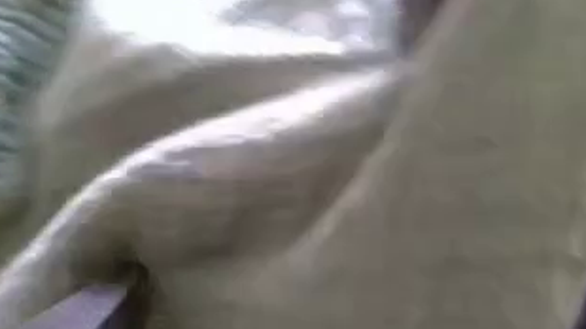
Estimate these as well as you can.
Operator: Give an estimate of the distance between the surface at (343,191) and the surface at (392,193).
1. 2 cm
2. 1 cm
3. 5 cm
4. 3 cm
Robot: 2
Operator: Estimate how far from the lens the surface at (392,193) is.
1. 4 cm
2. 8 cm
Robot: 2
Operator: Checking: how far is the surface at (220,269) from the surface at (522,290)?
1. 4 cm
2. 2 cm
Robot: 1
